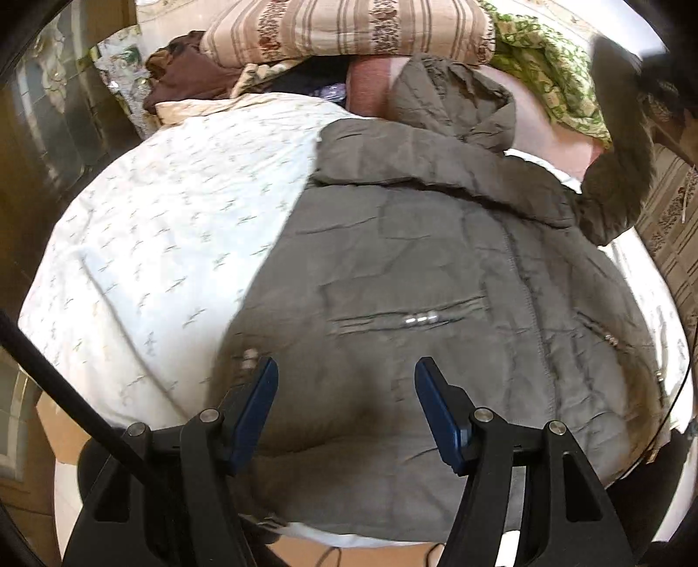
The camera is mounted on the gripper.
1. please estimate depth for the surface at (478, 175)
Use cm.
It's about 29.7 cm away.
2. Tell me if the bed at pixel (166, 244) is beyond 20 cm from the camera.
yes
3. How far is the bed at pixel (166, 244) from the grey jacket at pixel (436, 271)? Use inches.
I'd say 12.2 in.
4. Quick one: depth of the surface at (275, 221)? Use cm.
I'd say 30.2 cm.
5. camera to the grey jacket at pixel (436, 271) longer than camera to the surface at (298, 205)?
no
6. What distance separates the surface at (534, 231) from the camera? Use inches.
Estimated at 11.4 in.
